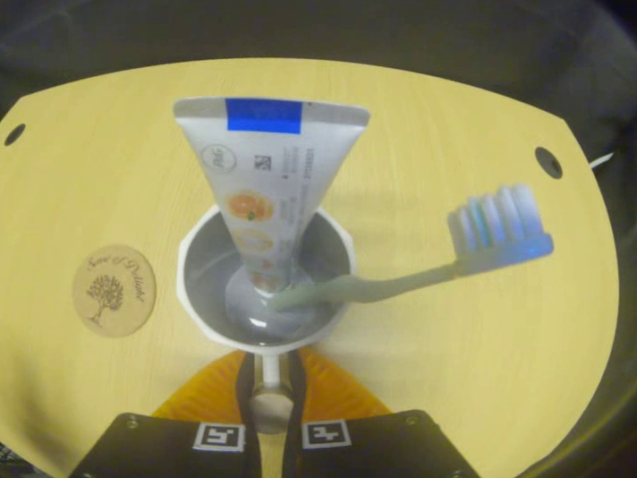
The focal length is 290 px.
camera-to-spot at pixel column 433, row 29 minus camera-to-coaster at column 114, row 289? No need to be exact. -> Approximately 87 mm
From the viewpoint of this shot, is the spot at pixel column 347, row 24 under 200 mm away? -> No
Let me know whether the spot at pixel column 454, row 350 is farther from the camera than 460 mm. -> No
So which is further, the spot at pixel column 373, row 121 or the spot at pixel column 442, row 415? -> The spot at pixel column 373, row 121
